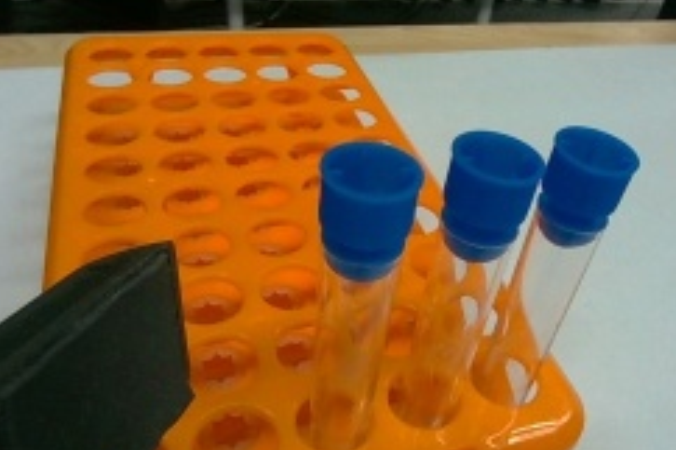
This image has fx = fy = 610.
<question>Roughly how long would you say the blue cap at (x=372, y=177) is? (Unit: cm) No need to be exact. Write numbers in words.</question>
<answer>two centimetres</answer>
<question>Order the orange rack at (x=205, y=115) and the blue-capped tube at (x=596, y=160) by distance to the camera: which is closest?</question>
<answer>the blue-capped tube</answer>
<question>In three-dimensional space, how far apart are the blue cap at (x=372, y=177) and the orange rack at (x=205, y=115)? (Unit: cm) No need to be exact. Write numbers in words.</question>
<answer>sixteen centimetres</answer>
